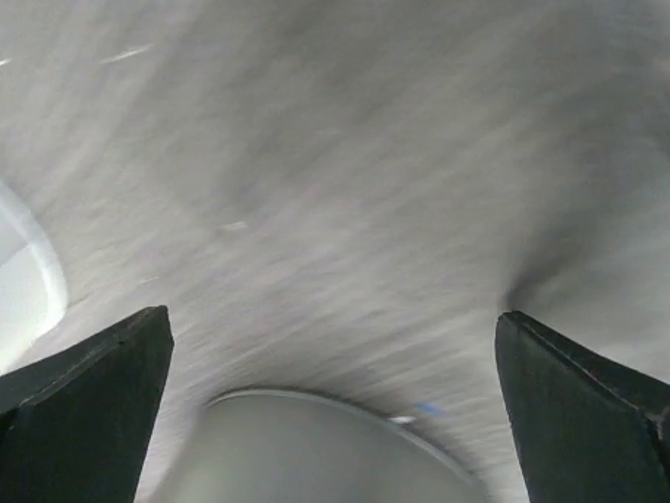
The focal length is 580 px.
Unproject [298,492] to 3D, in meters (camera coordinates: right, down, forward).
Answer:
(-0.011, 0.074, 0.177)

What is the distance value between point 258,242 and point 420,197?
0.170ft

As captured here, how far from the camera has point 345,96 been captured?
5.10 inches

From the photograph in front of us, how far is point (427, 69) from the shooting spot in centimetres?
12.0

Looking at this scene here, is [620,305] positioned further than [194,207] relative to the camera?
No

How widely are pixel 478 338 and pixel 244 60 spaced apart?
96mm

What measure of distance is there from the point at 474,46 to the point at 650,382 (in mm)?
70

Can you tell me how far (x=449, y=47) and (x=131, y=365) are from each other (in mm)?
94

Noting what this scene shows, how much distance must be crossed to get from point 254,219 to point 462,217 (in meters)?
0.058

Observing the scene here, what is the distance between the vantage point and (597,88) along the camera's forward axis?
11.0 cm

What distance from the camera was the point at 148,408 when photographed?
0.134m

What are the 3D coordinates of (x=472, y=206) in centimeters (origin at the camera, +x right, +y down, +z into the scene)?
(3.3, -1.1, 13.6)

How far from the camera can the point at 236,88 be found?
0.138 metres

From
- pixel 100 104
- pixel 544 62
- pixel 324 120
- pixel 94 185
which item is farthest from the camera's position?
pixel 94 185

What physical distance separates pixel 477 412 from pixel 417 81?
0.108 m

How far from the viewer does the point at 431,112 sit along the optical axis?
12.5cm

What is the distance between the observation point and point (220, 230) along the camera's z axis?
170mm

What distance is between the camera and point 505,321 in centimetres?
13.9

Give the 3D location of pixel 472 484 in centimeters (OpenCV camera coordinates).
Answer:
(4.9, 8.2, 20.2)

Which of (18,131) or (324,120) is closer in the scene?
(324,120)

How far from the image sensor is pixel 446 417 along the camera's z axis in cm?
18.7

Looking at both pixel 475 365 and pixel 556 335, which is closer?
pixel 556 335

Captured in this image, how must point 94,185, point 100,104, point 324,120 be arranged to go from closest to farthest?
1. point 324,120
2. point 100,104
3. point 94,185
